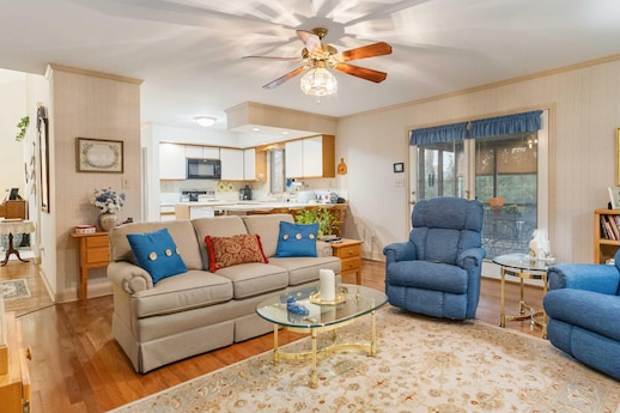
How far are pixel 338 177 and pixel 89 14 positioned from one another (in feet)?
15.4

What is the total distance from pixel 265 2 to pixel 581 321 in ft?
10.0

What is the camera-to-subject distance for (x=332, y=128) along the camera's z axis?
22.0 feet

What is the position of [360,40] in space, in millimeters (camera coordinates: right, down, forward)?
(458, -1493, 3298)

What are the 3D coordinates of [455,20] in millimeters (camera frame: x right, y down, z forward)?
(1159, -1477, 2927)

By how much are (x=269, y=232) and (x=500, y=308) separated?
7.70ft

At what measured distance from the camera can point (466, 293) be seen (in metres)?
3.18

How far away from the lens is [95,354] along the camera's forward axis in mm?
2712

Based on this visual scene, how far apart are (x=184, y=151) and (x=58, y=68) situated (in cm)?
358

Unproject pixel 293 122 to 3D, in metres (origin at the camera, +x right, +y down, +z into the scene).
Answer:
(-0.26, -1.38, 6.06)

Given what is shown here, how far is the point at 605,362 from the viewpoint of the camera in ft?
7.45

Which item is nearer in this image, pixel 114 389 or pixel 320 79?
pixel 114 389

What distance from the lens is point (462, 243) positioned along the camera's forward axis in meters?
3.62

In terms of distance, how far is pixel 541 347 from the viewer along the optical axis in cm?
275

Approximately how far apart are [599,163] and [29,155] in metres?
8.57

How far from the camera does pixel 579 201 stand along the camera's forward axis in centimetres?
408

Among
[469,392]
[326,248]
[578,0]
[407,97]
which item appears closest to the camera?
[469,392]

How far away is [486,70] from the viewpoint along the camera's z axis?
415 centimetres

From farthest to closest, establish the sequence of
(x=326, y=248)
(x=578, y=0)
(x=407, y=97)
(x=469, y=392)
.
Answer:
(x=407, y=97), (x=326, y=248), (x=578, y=0), (x=469, y=392)

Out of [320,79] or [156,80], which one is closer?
[320,79]

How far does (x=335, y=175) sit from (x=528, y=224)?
10.8ft

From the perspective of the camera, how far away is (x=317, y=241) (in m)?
4.15

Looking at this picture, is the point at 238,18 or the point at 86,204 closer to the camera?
the point at 238,18
